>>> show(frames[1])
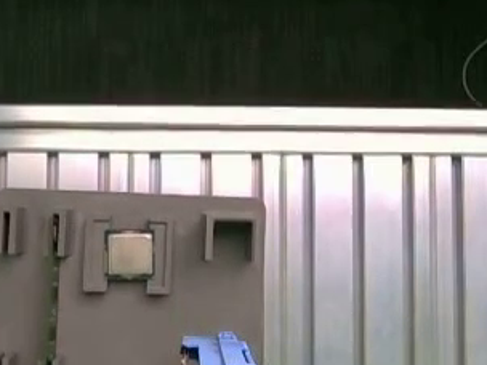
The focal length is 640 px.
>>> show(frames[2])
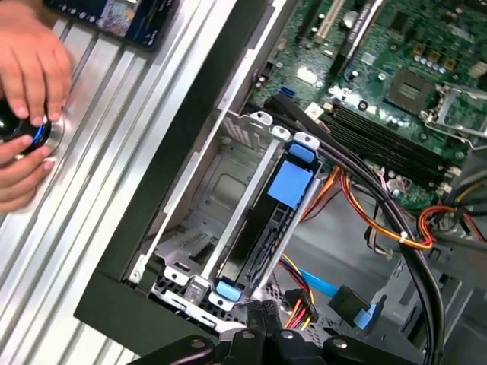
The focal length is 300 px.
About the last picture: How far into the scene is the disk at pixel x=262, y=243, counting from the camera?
0.21 meters.
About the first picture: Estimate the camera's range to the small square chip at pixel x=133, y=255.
0.46 meters.
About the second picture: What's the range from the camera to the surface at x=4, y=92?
0.32 meters.
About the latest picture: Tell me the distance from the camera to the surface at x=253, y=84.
0.34 meters.
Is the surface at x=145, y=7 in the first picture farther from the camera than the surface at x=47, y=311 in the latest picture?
Yes.
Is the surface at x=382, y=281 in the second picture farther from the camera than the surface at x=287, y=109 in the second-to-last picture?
No.
